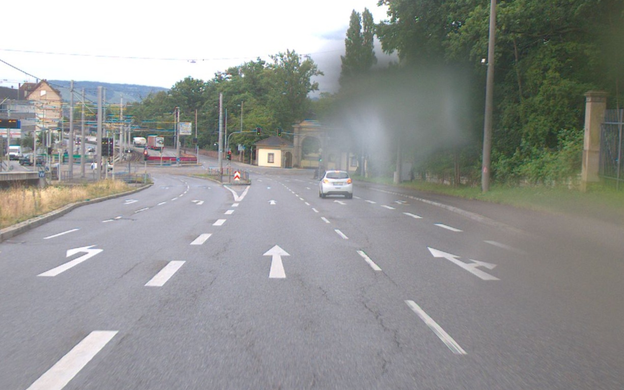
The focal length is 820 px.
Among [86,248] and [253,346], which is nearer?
[253,346]

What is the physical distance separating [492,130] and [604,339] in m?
42.5

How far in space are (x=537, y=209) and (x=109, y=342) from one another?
23.8 m

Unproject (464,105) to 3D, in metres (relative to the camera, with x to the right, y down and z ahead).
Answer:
(9.59, -5.35, 51.37)

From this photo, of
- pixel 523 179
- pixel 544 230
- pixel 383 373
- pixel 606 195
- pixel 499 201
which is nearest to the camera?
pixel 383 373

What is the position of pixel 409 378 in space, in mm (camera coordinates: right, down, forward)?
(756, 1344, 6381)

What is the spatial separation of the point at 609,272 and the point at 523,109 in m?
31.8

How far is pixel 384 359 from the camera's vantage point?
702cm

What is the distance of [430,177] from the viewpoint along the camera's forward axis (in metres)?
63.8

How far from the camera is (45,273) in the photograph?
41.5ft

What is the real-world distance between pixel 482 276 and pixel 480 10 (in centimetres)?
3560

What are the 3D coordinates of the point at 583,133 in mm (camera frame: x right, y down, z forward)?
(12059, -2620, 36547)

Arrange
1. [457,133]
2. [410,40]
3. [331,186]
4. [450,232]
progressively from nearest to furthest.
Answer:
1. [450,232]
2. [331,186]
3. [457,133]
4. [410,40]

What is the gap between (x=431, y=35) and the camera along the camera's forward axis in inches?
2194

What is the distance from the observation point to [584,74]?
44252 mm

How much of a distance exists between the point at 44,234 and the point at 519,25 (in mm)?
29696

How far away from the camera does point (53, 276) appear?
1211 cm

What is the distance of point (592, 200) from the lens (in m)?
26.9

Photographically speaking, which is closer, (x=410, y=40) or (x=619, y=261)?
(x=619, y=261)

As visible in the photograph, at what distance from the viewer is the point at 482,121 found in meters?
48.5

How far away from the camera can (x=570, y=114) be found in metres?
41.7

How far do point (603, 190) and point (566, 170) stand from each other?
2.59 m
